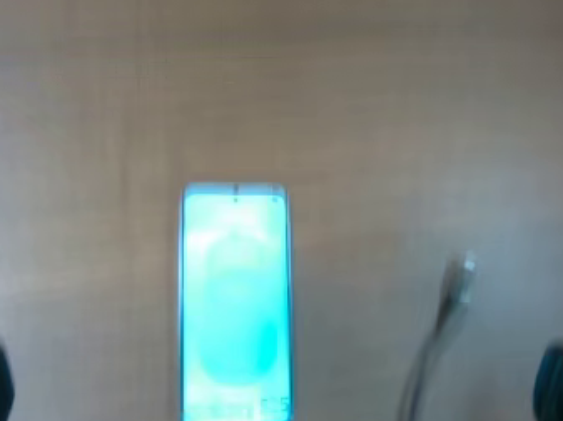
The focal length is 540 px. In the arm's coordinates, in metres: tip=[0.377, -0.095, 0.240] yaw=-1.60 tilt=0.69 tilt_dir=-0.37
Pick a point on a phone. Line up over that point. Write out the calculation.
Phone: pixel (234, 303)
Going straight down, the gripper lands at: (169, 305)
Offset right in the image ≈ 0.040 m
Offset up in the image ≈ 0.001 m
Image right, in the arm's axes = (cos(yaw), sin(yaw)) = (cos(-1.60), sin(-1.60)) = (-0.029, -1.000)
Image up, in the arm's axes = (-sin(yaw), cos(yaw)) = (1.000, -0.029)
Move = offset right · image right + offset up · image up = 0.040 · (-0.029, -1.000) + 0.001 · (1.000, -0.029) = (0.000, -0.040) m
New position = tip + move = (0.377, -0.095) + (0.000, -0.040) = (0.377, -0.135) m
Distance to move = √(0.000² + (-0.040)²) = 0.040 m
Lined up before moving (within 0.02 m)? 0.040 ≥ 0.02, so no
